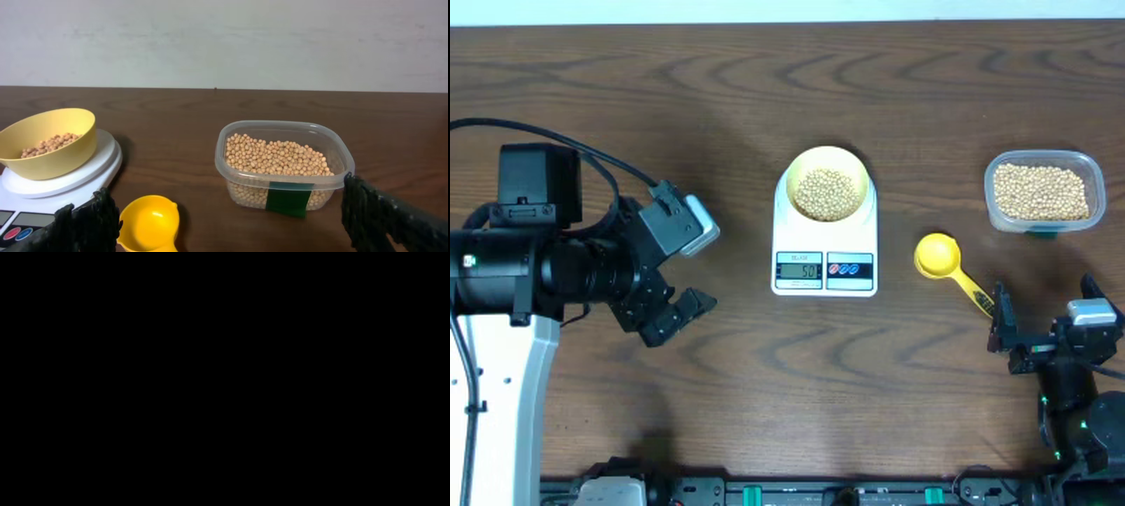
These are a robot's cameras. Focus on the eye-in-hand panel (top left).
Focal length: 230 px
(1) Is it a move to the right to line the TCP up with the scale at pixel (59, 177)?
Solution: No.
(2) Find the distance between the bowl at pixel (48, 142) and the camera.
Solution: Roughly 329 mm.
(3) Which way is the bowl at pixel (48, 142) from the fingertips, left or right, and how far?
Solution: Left 255 mm.
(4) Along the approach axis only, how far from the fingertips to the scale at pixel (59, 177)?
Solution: Roughly 159 mm.
